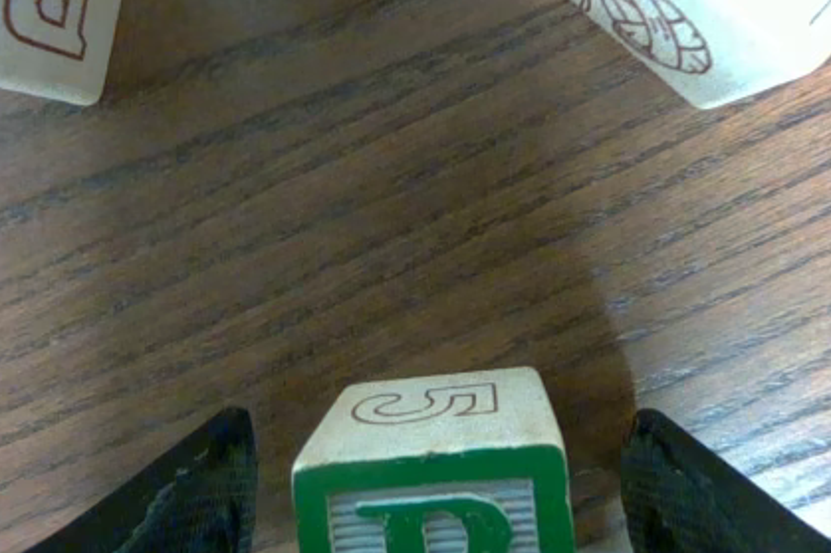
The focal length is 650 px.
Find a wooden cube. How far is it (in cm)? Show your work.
Location: (433, 458)
Endpoints: (294, 493), (566, 468)
Span in the image = sqrt((566 - 294)^2 + (493 - 468)^2) = 273 px
Real span ≈ 2.9 cm
Depth = focal length * real span / span in the image = 650 * 2.9 / 273 = 6.9 cm
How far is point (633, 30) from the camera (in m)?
0.088
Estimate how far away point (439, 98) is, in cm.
9.7
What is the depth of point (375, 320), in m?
0.099
